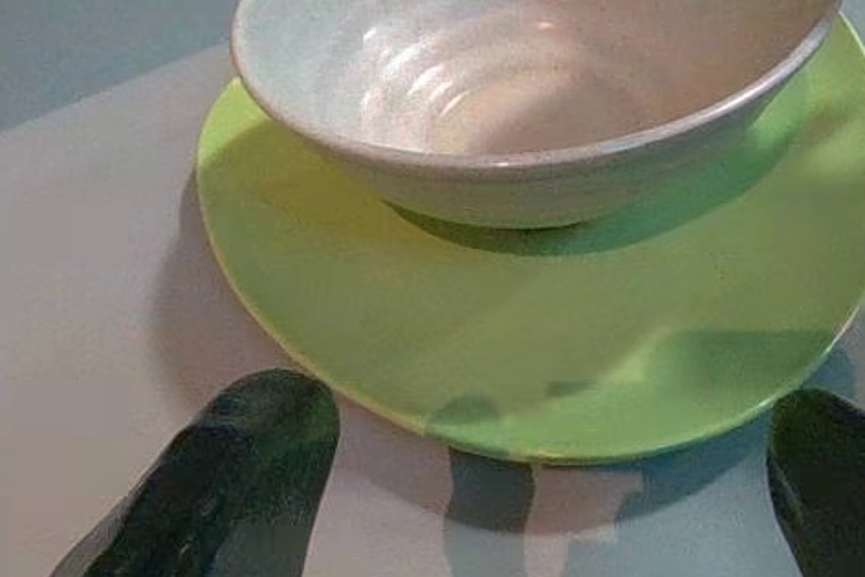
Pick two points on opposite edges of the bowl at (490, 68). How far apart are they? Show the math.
Physical size ≈ 12.9 cm
Opposite edges: (237, 68), (799, 68)
Apparent size = 799 - 237 = 562 px
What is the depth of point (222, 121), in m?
0.239
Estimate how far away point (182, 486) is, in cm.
6.8
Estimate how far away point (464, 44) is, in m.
0.235
